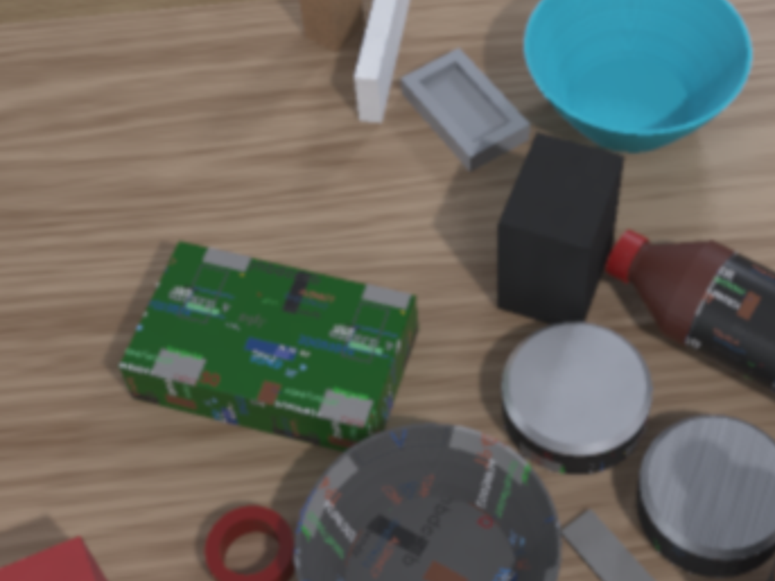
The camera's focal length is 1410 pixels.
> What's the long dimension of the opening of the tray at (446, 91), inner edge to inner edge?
6.5 cm
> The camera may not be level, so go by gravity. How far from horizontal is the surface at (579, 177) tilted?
0°
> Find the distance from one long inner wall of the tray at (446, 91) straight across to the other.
3.1 cm
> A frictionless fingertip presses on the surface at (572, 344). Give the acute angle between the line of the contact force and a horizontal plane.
90°
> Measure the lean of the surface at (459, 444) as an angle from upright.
22°
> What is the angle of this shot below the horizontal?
57°
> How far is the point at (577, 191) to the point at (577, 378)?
10.6 cm
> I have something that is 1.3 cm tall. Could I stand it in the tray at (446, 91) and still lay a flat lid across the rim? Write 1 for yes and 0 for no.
0
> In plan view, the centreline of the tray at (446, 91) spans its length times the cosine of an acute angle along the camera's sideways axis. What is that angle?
57°
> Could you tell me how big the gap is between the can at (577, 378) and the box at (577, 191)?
1.0 cm
